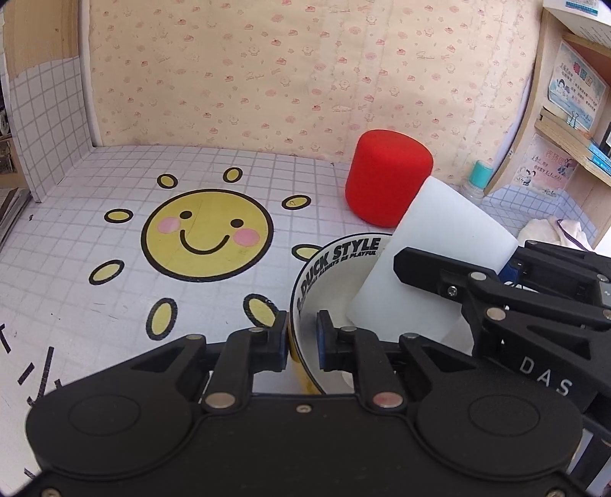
* **foreground pick, pixel column 193, row 346 vs pixel column 392, row 200:** pixel column 193, row 346
* **measured depth of pixel column 178, row 232 (cm):** 24
* **Distance (pixel column 178, row 232, pixel column 392, row 200) (cm):** 20
* **farther item, pixel column 173, row 173 vs pixel column 371, row 452:** pixel column 173, row 173
* **pixel column 324, row 176 camera depth (cm):** 34
